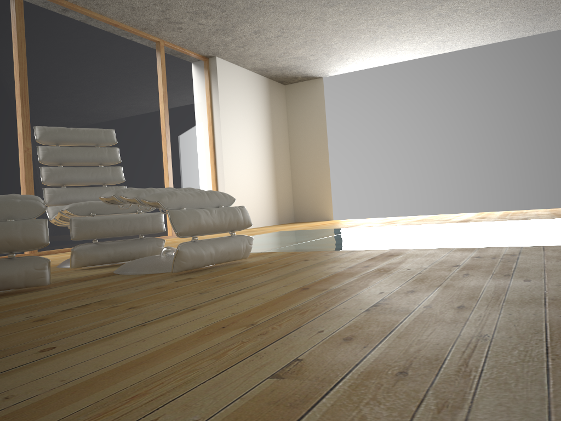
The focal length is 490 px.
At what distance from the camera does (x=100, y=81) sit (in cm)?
511

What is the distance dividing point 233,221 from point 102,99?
3.30 meters

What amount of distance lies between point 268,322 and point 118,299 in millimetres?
736

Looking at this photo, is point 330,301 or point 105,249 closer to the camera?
point 330,301

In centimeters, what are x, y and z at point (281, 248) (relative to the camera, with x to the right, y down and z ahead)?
(1, 36, 328)

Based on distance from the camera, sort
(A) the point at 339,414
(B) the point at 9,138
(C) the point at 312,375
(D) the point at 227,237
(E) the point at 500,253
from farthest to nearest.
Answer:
(B) the point at 9,138
(D) the point at 227,237
(E) the point at 500,253
(C) the point at 312,375
(A) the point at 339,414

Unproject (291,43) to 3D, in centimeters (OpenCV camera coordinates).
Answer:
(15, -203, 648)

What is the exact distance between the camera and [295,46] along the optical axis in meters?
6.62

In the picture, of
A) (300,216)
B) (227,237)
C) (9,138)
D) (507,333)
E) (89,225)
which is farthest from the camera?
(300,216)

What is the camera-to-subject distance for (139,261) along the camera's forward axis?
2498mm

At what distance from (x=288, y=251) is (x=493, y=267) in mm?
1415

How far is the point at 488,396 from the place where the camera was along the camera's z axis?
662mm

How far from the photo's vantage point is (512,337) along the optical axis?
36.1 inches

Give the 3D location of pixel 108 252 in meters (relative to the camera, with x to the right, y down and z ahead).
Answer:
(-1.01, 0.33, 2.84)

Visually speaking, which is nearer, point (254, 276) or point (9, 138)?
point (254, 276)

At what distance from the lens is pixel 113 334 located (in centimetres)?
117

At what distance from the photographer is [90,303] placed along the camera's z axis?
5.32 feet

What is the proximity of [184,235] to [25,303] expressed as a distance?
0.74 m

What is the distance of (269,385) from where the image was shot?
758 mm

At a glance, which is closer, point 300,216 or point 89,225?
point 89,225

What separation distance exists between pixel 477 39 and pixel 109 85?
16.4 ft

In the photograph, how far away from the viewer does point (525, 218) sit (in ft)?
15.9

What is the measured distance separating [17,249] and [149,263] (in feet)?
2.01
